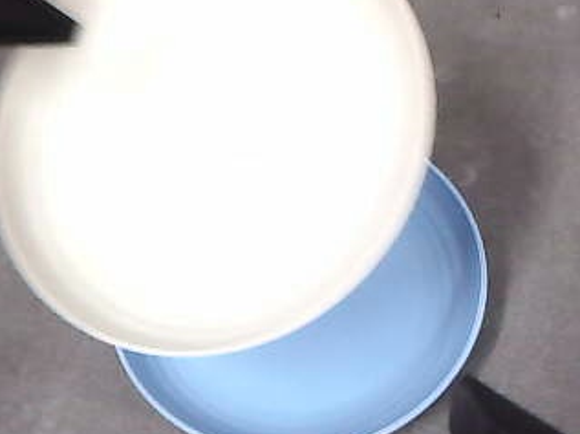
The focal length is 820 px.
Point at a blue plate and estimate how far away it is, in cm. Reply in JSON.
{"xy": [335, 385], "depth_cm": 41.7}
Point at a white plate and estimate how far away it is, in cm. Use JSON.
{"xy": [205, 165], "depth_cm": 37.3}
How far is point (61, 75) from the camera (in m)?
0.390
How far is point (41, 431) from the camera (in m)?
0.438
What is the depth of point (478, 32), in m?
0.531
